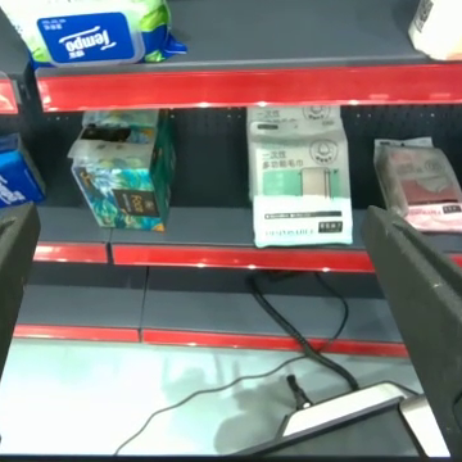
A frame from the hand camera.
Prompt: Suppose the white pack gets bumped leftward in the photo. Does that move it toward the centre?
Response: yes

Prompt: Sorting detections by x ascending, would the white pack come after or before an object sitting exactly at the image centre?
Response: after

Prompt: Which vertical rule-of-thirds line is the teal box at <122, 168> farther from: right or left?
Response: right

